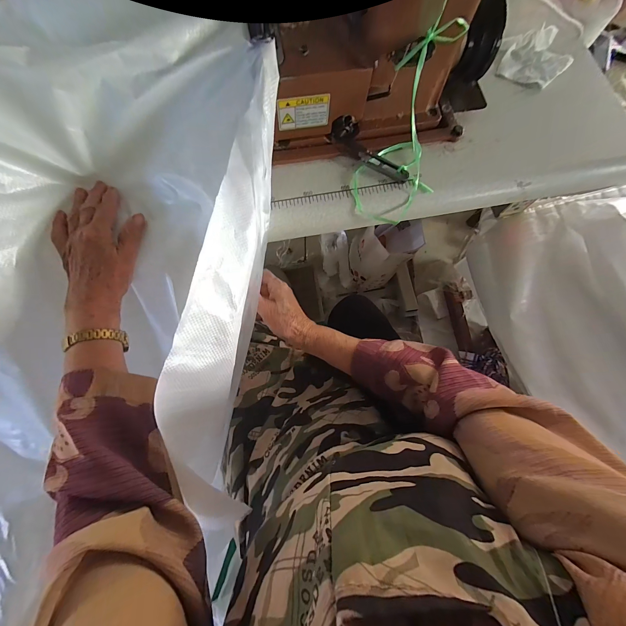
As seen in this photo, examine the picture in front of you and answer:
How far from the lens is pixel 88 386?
0.279 meters

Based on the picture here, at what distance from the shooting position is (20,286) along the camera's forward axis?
0.327 metres

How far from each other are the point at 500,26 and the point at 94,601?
26.49 inches

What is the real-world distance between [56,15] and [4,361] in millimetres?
409

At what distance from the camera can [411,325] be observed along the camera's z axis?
1072 mm

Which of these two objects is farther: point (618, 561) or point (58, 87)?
point (58, 87)

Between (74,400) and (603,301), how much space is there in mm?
834

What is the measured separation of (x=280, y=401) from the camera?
48.4cm

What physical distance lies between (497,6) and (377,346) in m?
0.429

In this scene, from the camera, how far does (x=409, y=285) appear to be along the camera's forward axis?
1.029m

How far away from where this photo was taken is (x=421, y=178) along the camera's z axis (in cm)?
38.7

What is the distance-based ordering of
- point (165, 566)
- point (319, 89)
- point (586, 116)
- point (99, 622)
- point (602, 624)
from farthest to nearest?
point (586, 116), point (319, 89), point (165, 566), point (99, 622), point (602, 624)

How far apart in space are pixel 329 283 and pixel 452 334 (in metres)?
0.496

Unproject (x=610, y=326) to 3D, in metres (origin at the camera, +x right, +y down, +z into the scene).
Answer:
(0.559, 0.026, 0.531)

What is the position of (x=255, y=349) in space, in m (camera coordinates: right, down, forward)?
(-0.113, 0.072, 0.554)

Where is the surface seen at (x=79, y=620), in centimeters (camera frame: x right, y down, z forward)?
(-15.4, 20.2, 18.6)

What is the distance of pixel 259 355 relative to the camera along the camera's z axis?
0.556 metres

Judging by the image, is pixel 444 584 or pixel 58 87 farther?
pixel 58 87

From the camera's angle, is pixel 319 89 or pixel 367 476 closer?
pixel 367 476

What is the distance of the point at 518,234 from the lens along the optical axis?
0.579 m

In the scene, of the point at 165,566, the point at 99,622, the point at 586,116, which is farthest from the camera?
the point at 586,116

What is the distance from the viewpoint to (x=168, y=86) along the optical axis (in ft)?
1.023

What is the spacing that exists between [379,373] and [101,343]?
0.322m
